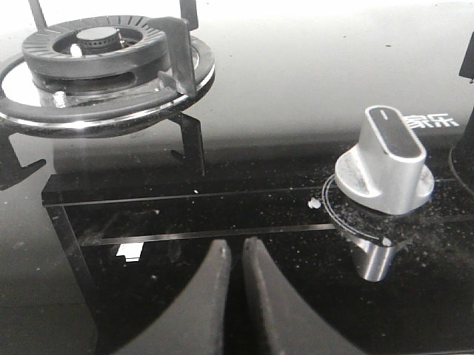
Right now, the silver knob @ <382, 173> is 7 cm from the gripper tips.
